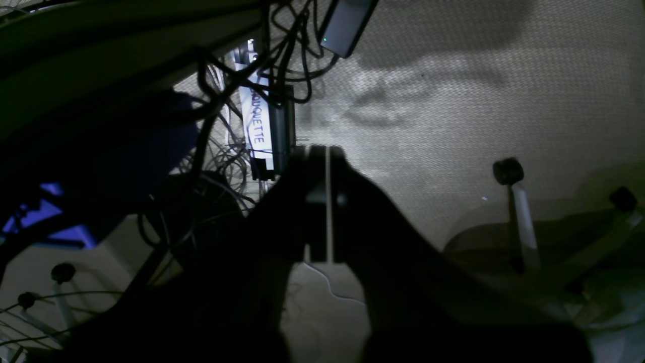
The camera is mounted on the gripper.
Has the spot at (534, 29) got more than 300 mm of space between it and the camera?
yep
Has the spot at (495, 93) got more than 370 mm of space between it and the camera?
yep
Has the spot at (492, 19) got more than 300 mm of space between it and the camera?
yep
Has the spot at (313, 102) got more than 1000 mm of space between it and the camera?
nope
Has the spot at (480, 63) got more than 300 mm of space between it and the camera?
yep
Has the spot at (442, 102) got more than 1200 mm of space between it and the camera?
nope
